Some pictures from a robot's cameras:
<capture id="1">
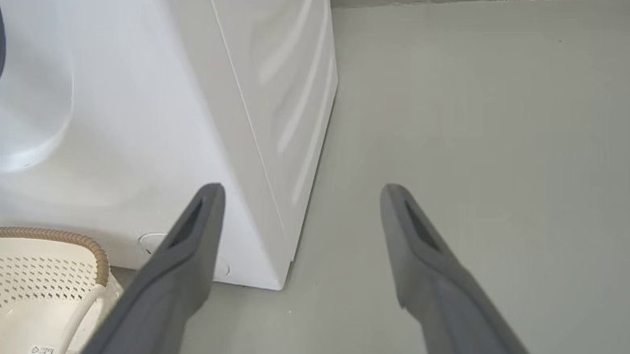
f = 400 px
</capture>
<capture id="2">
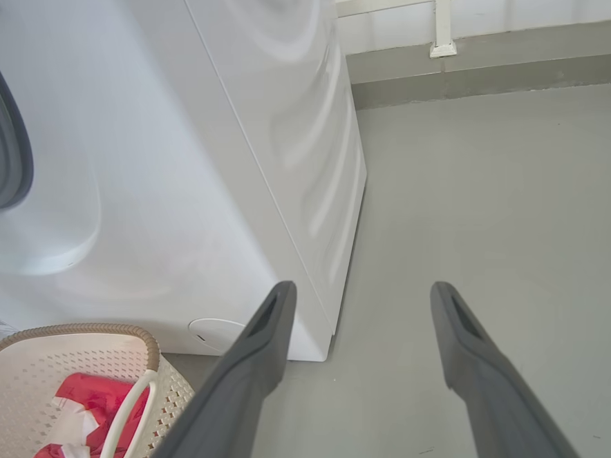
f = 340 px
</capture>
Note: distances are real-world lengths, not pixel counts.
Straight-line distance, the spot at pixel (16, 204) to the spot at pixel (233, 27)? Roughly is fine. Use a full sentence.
Measured in 3D, the distance from the spot at pixel (16, 204) to the spot at pixel (233, 27) is 267 millimeters.

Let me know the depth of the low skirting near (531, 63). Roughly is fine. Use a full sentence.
From the viewpoint of this photo, the low skirting near (531, 63) is 685 millimeters away.

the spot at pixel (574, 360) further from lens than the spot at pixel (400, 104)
No.

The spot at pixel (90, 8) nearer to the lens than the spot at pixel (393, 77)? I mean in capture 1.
Yes.

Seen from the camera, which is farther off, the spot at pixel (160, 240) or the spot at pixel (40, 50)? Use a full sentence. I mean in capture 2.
Looking at the spot at pixel (160, 240) and the spot at pixel (40, 50), the one further back is the spot at pixel (160, 240).

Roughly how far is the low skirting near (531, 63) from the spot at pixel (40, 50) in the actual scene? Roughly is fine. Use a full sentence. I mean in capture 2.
In the real scene, the low skirting near (531, 63) and the spot at pixel (40, 50) are separated by 855 millimeters, point to point.

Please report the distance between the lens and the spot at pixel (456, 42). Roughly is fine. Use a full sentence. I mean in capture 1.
The estimated depth of the spot at pixel (456, 42) from the camera is 730 millimeters.

